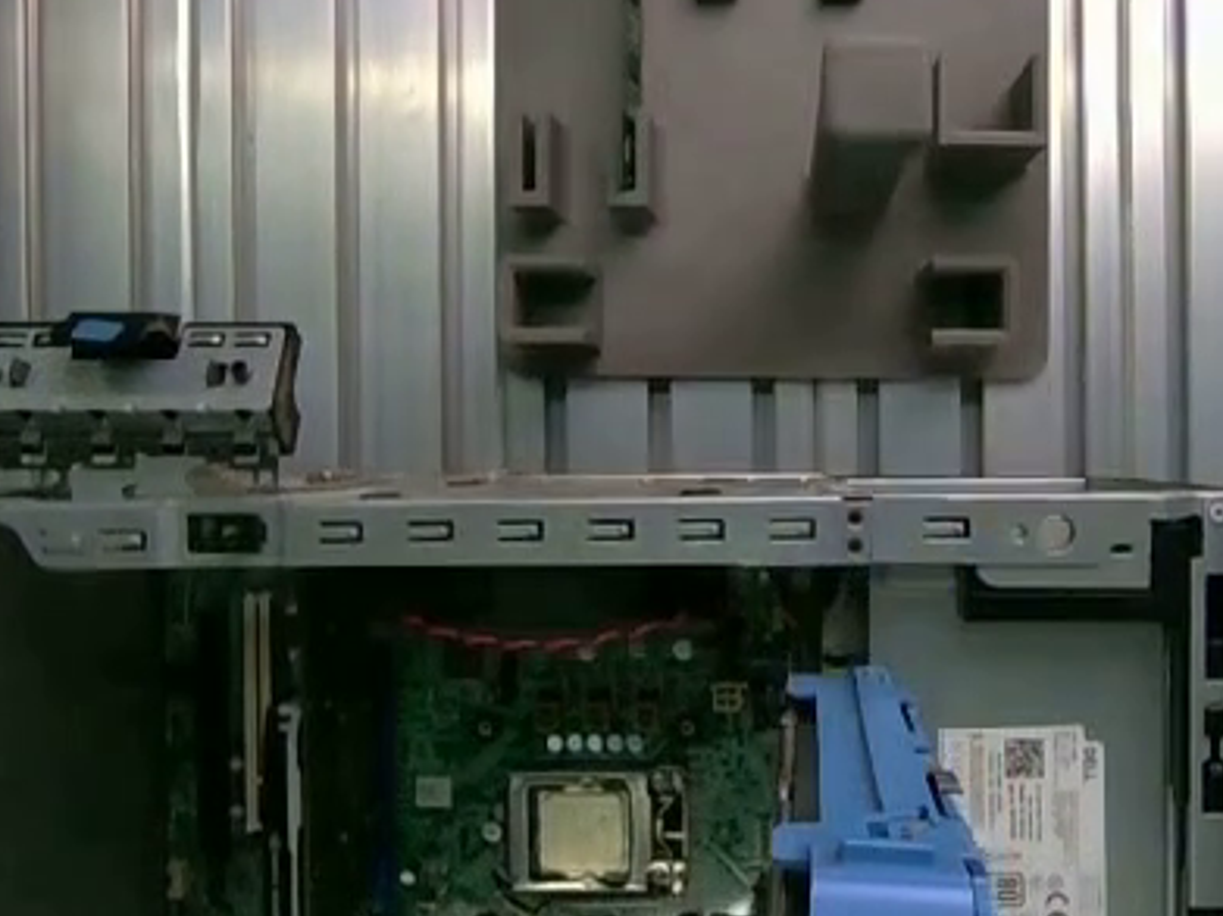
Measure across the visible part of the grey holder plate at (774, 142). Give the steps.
Actual span ~ 20.2 cm
Edge pixels: (499, 88), (1047, 83)
Span in the image = sqrt((1047 - 499)**2 + (88 - 83)**2) = 548 px
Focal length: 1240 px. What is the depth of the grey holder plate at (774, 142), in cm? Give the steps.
Depth = focal length * actual span / span in the image = 1240 * 20.2 / 548 = 45.7 cm
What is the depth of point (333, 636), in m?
0.407
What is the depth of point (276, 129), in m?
0.469
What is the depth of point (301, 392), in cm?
47.0
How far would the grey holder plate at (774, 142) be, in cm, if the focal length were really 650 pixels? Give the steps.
Depth = focal length * actual span / span in the image = 650 * 20.2 / 548 = 24.0 cm
